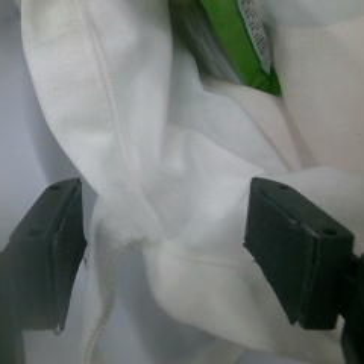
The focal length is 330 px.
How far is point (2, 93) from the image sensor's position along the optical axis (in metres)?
0.21

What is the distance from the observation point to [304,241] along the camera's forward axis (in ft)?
0.25

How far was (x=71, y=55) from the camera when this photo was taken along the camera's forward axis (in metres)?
0.12

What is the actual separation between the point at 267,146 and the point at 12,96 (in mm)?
162

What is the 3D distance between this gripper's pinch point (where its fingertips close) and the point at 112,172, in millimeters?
24

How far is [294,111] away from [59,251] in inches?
5.52

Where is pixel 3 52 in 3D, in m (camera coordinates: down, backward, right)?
(-0.095, -0.224, -0.129)

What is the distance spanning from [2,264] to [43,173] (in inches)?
5.02

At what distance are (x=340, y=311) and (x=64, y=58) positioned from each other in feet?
0.39

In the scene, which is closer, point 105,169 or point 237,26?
point 105,169

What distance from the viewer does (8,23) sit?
0.779 ft

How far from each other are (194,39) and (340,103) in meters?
0.08

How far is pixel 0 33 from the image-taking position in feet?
0.76

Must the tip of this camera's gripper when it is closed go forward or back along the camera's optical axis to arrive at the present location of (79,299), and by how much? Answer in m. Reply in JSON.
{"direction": "forward", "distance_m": 0.034}

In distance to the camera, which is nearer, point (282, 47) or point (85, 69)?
point (85, 69)

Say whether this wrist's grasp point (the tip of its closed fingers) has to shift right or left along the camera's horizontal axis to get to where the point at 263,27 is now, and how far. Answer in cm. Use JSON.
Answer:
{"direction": "right", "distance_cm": 4.8}

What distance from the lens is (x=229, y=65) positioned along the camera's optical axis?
188 mm

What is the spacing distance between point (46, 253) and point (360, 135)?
0.14m

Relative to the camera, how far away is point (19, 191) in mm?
174

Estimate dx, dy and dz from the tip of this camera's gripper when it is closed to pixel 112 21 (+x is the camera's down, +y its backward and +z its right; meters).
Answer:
(-0.066, -0.008, -0.019)

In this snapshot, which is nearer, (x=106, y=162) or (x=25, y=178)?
(x=106, y=162)

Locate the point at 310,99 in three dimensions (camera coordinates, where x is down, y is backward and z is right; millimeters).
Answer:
(-39, -166, 60)

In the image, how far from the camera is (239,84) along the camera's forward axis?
0.639ft

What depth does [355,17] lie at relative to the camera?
0.16 metres

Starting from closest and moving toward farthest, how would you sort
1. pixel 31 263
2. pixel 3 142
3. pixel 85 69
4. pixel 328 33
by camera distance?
pixel 31 263 → pixel 85 69 → pixel 328 33 → pixel 3 142

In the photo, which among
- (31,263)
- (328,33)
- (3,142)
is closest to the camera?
(31,263)

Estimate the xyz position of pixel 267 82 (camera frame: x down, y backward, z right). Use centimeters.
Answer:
(-5.5, -19.2, 4.7)
